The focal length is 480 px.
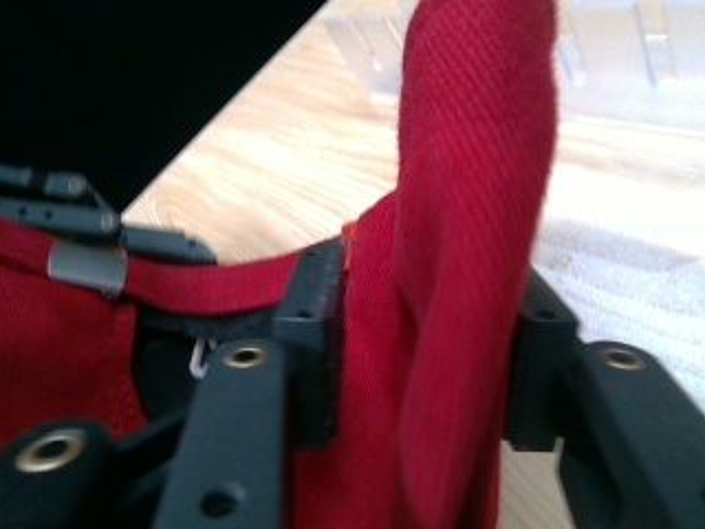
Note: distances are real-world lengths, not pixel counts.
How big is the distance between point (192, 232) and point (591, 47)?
309 millimetres

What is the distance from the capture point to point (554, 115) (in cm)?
6.4

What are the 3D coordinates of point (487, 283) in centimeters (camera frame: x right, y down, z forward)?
(1.9, 0.3, 6.7)

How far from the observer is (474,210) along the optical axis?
0.065 metres

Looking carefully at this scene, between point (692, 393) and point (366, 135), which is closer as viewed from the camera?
point (692, 393)

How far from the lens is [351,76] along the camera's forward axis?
407 mm

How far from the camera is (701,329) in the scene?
0.163 meters

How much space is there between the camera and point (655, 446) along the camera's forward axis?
55mm

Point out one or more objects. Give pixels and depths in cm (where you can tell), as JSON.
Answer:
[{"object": "metal buckle", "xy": [82, 267]}, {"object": "cap", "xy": [461, 166], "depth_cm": 6.5}]

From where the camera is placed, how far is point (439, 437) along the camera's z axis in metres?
0.073

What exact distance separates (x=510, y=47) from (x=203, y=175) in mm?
419

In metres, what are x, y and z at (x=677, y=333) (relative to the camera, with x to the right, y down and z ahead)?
(0.116, 0.025, 0.167)

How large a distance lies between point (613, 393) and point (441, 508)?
0.032 meters

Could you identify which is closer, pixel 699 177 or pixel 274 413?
pixel 274 413

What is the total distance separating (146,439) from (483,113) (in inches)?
2.54

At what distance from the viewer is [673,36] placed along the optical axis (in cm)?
17.7

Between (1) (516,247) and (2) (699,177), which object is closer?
(1) (516,247)

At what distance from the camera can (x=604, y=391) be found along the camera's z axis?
0.215 ft
